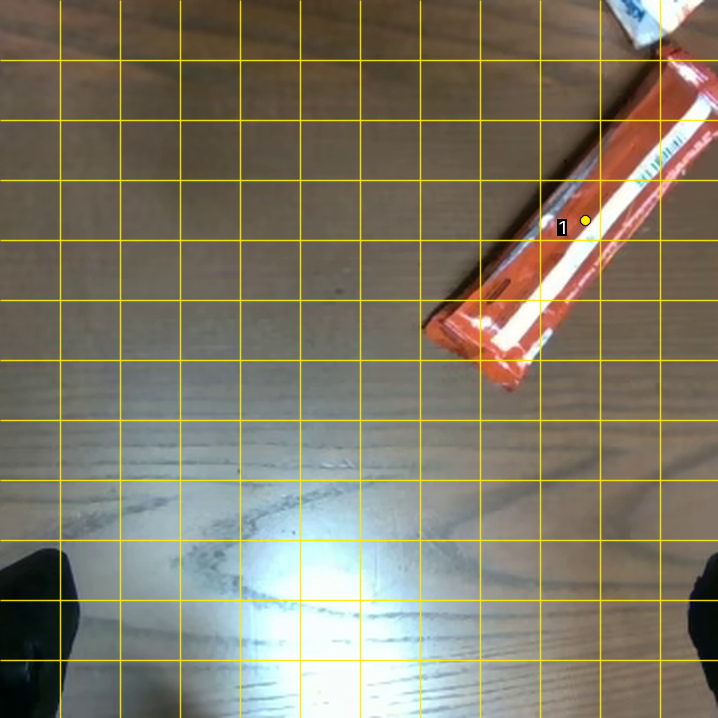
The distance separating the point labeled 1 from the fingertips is 9.5 inches.
